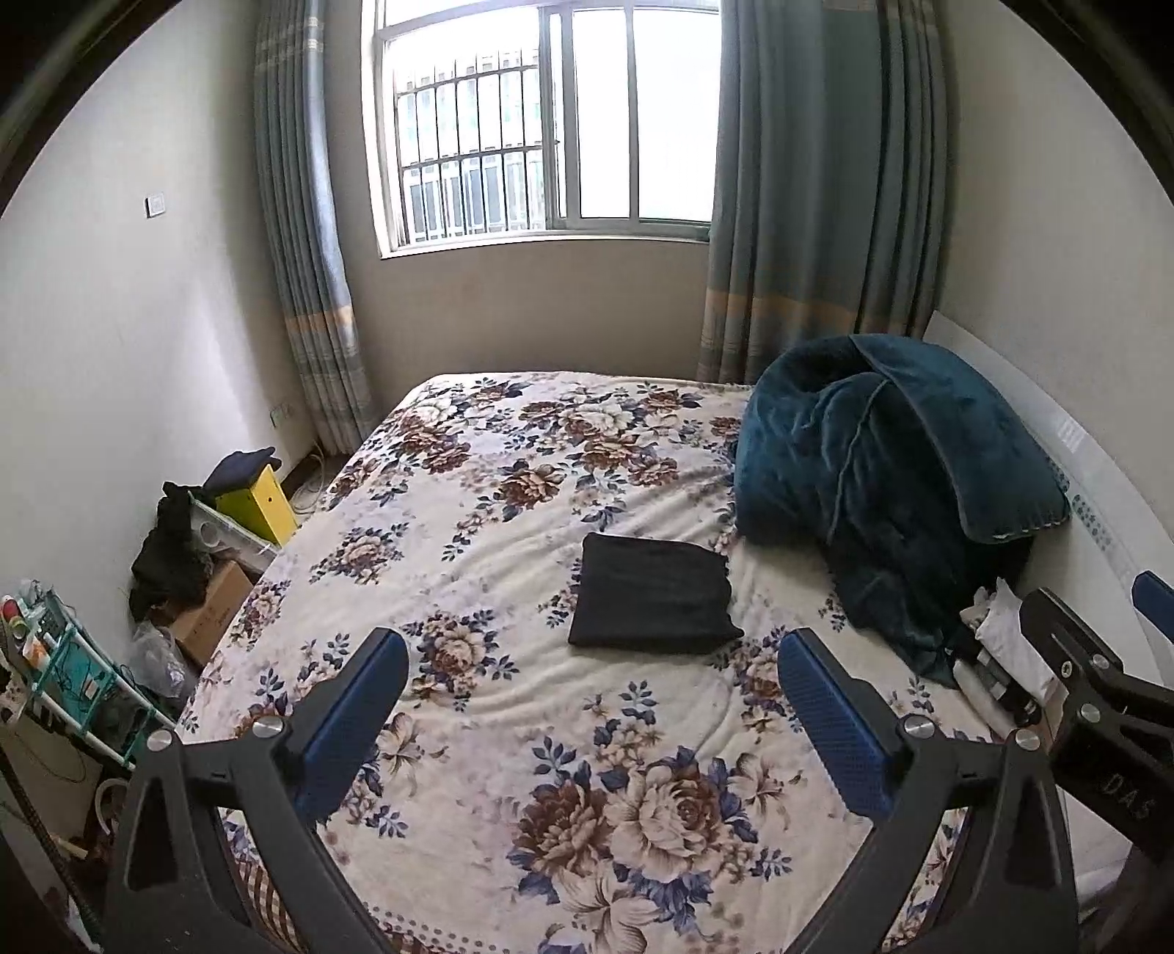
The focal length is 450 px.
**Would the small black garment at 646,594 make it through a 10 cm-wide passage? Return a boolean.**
false

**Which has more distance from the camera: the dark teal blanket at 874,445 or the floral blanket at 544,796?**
the dark teal blanket

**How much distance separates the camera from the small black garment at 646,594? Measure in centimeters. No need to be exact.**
approx. 80 cm

